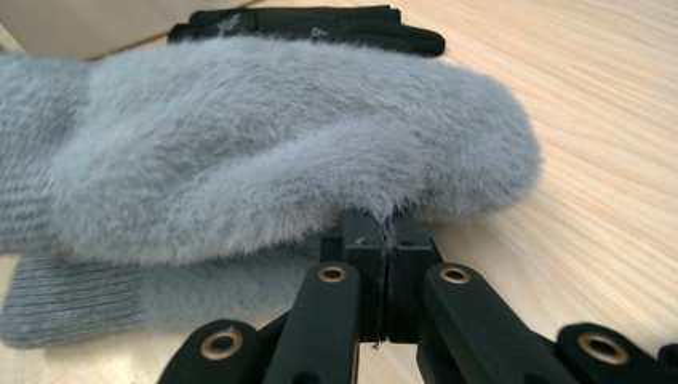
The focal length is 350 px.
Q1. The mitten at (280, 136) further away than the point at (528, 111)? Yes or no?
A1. no

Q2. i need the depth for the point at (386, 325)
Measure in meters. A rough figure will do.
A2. 0.08 m

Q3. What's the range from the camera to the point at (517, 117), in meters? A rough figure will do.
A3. 0.13 m

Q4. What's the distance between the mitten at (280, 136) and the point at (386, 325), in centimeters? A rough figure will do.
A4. 6 cm

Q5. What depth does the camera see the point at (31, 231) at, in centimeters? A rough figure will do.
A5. 10 cm

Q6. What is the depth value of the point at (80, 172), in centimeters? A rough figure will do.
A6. 10 cm

